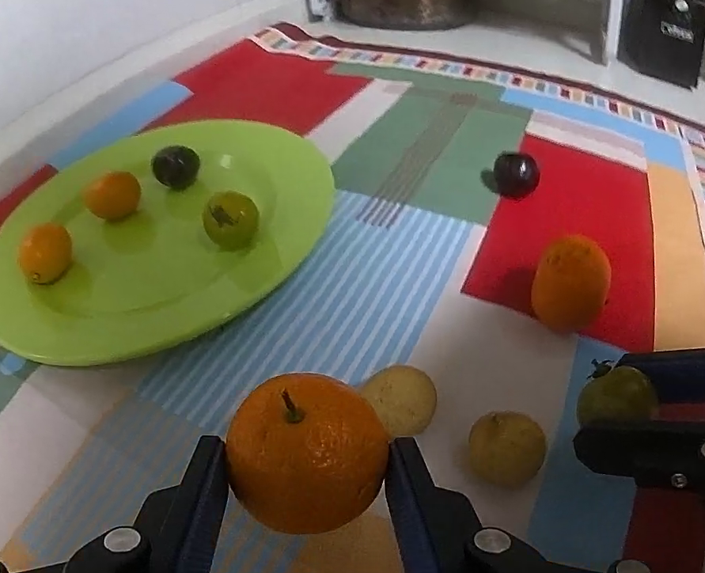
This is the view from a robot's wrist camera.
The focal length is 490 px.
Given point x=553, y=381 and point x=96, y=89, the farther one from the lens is point x=96, y=89.
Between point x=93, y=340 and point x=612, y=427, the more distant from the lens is point x=93, y=340.
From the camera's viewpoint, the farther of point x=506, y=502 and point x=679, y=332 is point x=679, y=332.
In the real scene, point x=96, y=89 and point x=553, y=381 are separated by 41 cm, point to point.
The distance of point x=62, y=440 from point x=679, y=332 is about 29 cm.
